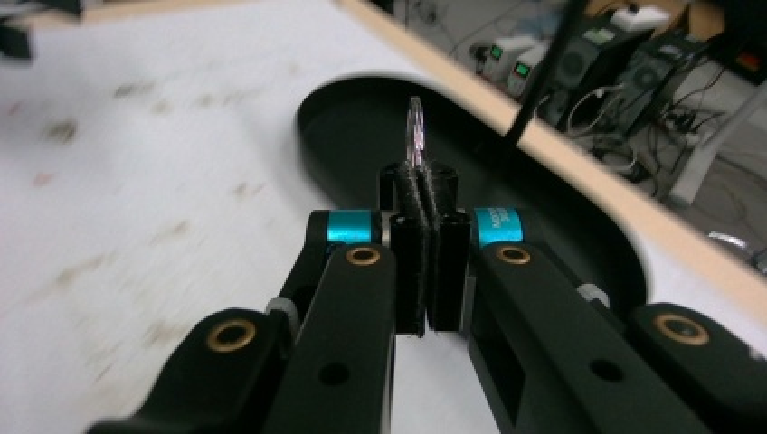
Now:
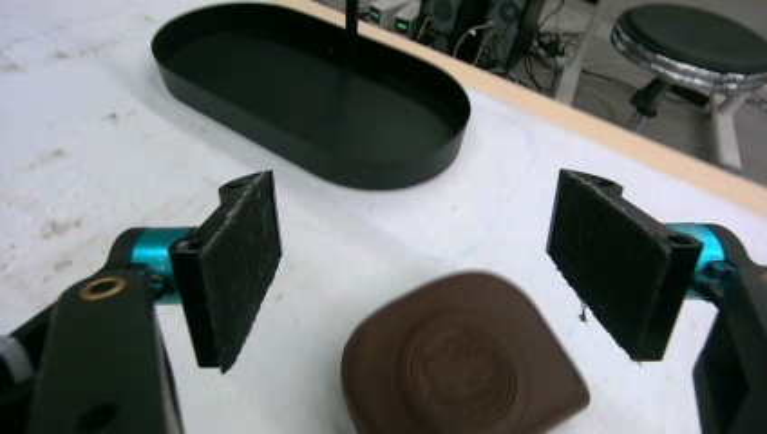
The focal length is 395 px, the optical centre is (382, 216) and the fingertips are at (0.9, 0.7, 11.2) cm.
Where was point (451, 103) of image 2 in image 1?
[613, 256]
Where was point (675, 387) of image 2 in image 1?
out of view
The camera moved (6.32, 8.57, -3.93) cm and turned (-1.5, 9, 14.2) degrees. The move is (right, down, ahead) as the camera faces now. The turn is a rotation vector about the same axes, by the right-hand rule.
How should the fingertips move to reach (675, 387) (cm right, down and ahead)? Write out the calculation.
In image 1: out of view, so can't triangulate
Estimated depth ≈ 20.7 cm
Right of the camera ≈ 15.5 cm
Down from the camera ≈ 9.1 cm
Offset = (right, down, depth) - fingertips = (15.5, 9.1, 20.7) - (0.9, 0.7, 11.2) = (14.6, 8.4, 9.5) cm
Is that point where the fingertips would close? no
